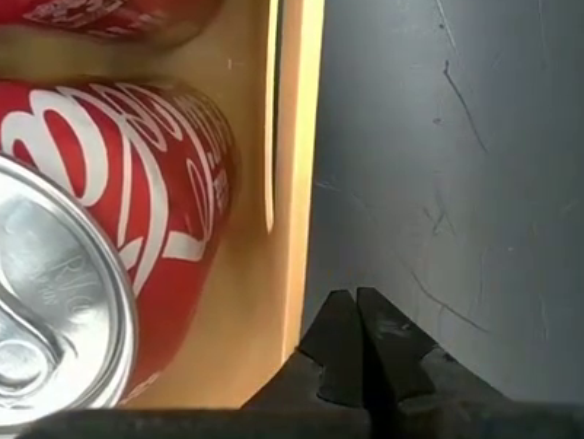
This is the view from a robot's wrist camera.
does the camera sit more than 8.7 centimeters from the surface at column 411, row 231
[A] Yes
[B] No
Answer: A
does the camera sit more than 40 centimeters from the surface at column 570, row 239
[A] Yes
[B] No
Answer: B
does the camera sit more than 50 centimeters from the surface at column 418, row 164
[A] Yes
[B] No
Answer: B
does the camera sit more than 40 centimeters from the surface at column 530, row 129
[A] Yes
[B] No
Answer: B
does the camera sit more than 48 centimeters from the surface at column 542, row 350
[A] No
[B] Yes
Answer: A
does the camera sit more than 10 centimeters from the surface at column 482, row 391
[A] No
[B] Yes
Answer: A
